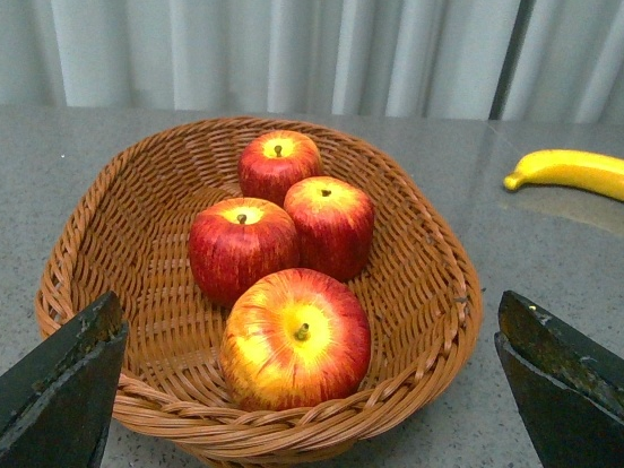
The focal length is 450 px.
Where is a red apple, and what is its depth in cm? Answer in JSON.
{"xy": [243, 239], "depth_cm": 26.0}
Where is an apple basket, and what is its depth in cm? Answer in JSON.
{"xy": [122, 241], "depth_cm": 32.4}
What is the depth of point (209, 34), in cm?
64.1
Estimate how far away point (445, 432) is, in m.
0.236
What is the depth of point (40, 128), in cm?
59.7
